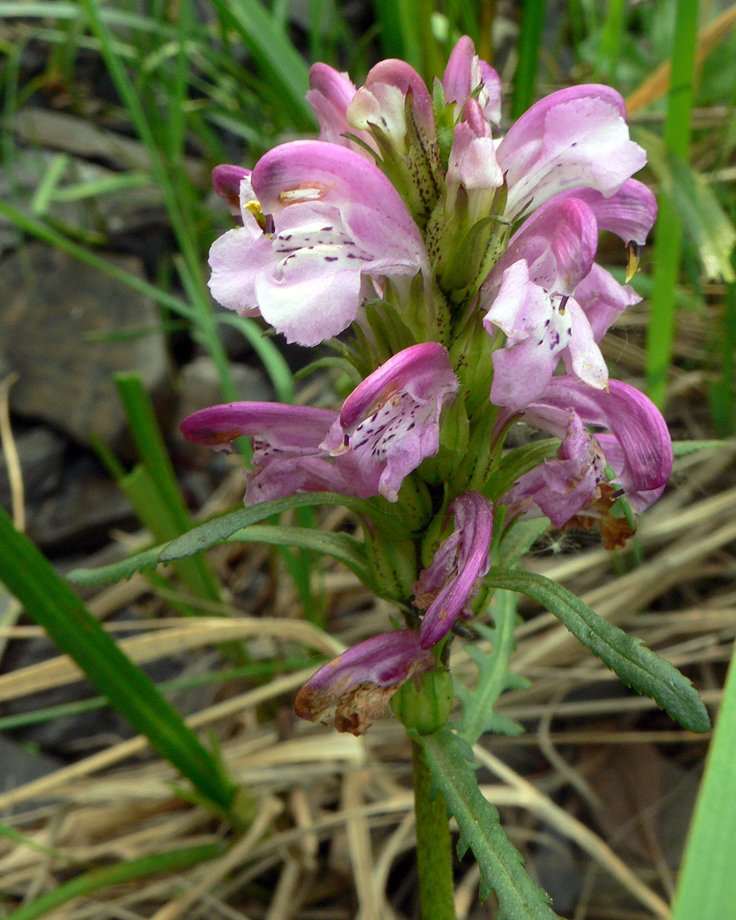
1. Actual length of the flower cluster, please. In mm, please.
77 millimeters.
